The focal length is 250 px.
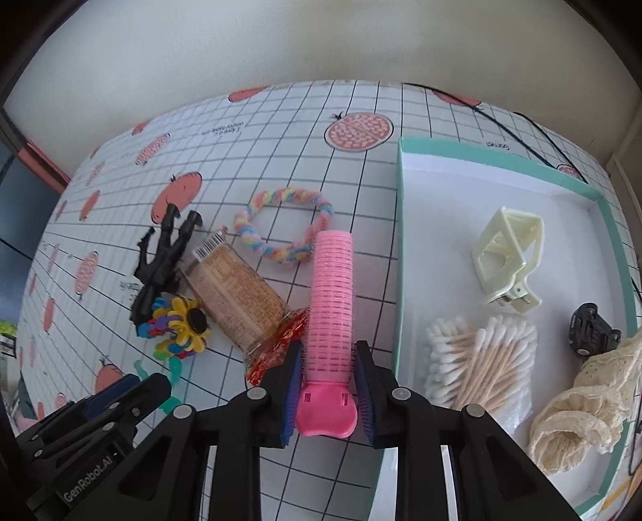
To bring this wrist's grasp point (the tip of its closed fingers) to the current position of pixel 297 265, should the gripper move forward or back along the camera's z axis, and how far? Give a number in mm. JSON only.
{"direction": "forward", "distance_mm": 36}

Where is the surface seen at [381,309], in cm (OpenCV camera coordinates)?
(3.4, 1.6, 14.7)

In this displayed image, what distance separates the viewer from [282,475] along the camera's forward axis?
0.393 feet

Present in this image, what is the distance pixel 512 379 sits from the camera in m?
0.09

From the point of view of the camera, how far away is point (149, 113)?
1.279ft

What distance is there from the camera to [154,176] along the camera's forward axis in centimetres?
24.4

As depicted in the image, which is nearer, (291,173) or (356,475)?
(356,475)

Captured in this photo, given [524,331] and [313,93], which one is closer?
[524,331]

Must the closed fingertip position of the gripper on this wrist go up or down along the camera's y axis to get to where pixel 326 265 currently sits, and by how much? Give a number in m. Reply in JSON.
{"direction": "up", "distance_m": 0.046}

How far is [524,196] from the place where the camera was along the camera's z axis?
0.15 m

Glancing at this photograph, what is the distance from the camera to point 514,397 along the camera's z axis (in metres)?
0.09

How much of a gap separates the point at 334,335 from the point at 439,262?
8.6cm

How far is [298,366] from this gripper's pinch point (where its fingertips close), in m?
0.03

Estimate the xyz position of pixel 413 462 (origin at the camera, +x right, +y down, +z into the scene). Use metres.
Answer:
(0.022, 0.046, 0.048)

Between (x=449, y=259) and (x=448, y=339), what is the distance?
0.06 meters

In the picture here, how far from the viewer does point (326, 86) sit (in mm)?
243

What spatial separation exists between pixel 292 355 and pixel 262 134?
234 millimetres

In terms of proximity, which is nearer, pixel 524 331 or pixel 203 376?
pixel 524 331

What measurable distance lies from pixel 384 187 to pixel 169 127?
1.253 feet

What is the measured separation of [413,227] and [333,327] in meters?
0.09

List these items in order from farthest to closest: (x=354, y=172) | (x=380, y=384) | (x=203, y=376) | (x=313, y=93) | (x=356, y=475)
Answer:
1. (x=313, y=93)
2. (x=354, y=172)
3. (x=203, y=376)
4. (x=356, y=475)
5. (x=380, y=384)

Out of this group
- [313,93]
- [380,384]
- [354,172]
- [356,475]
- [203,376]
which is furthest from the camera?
[313,93]

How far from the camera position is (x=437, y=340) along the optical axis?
0.363 feet

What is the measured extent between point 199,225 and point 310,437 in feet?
0.60

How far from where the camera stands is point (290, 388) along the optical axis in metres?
0.09

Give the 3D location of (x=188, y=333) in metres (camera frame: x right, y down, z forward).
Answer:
(-0.083, 0.030, 0.131)

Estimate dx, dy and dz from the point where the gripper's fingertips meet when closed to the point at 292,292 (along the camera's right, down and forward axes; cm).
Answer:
(-2.3, -3.0, 3.0)
